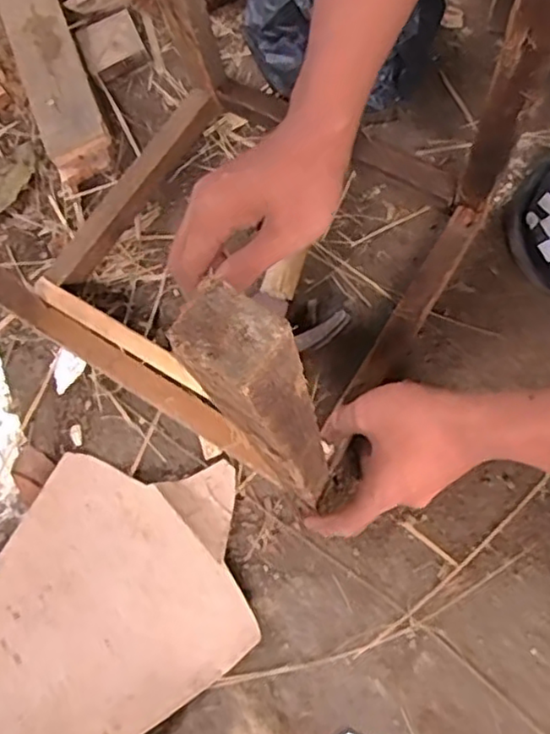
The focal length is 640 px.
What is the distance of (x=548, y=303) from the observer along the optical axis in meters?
0.525

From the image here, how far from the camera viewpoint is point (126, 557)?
520 mm

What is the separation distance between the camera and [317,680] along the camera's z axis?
484 millimetres

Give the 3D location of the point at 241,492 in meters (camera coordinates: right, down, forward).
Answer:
(-0.026, 0.094, 0.527)

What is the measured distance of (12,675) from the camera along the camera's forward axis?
0.504 metres

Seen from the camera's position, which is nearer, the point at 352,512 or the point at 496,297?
the point at 352,512

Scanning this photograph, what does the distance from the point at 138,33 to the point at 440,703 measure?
0.640m

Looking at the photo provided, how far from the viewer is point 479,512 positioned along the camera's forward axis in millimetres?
501

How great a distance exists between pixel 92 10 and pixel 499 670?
0.680 metres

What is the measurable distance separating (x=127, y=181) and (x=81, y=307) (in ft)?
0.413

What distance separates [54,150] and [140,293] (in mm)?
159

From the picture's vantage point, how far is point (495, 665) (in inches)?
18.66

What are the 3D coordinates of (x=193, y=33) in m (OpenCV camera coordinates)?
(-0.068, -0.275, 0.492)

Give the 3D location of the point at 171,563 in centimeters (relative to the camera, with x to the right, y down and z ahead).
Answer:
(-7.6, 14.1, 51.1)

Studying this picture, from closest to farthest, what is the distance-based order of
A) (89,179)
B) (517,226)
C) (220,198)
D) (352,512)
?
(220,198)
(352,512)
(517,226)
(89,179)

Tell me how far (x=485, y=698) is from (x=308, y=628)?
125mm

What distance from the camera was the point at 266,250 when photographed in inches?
14.65

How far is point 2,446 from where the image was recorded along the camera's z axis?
542mm

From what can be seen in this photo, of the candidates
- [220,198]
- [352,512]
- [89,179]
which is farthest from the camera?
[89,179]

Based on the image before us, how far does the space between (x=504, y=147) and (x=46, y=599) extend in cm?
47.1

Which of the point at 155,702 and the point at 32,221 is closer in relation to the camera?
the point at 155,702

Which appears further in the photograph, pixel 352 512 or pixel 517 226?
pixel 517 226

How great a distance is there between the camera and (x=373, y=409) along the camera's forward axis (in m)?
0.425
